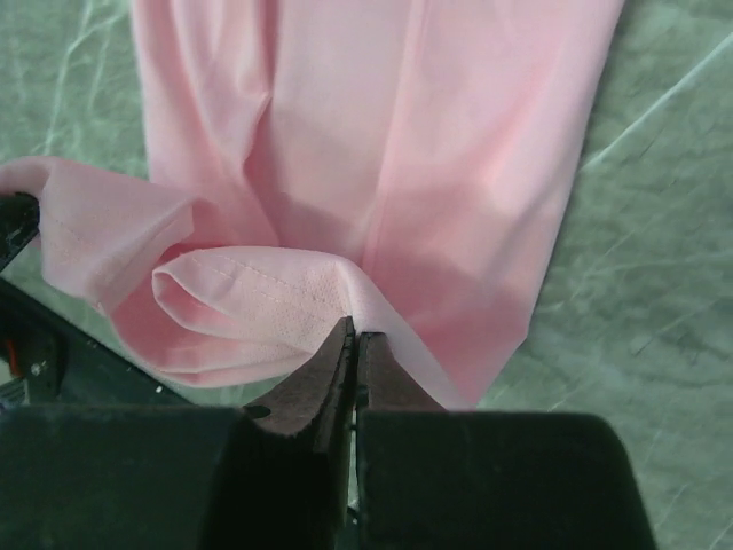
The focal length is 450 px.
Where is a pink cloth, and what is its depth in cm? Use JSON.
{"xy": [362, 159], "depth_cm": 22.9}
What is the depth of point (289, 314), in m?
0.155
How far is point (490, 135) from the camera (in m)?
0.198
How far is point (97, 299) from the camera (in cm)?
16.7
